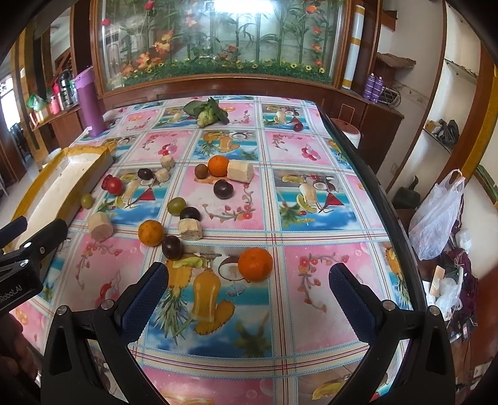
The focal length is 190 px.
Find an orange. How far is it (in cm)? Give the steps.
Pixel: (255, 264)
Opposite edges: (237, 264), (272, 264)
Span in the image = 272 − 237 = 35 px
Real span ≈ 3.5 cm
Distance from the camera = focal length × real span / span in the image = 190 × 3.5 / 35 = 19.0 cm
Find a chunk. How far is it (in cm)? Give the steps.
Pixel: (241, 170)
Opposite edges: (239, 181), (242, 161)
Span in the image = √((242 − 239)² + (181 − 161)²) = 20 px
Real span ≈ 3.1 cm
Distance from the camera = focal length × real span / span in the image = 190 × 3.1 / 20 = 29.4 cm
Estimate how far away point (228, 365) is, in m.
0.13
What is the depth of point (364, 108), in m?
1.03
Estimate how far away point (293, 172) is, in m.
0.32
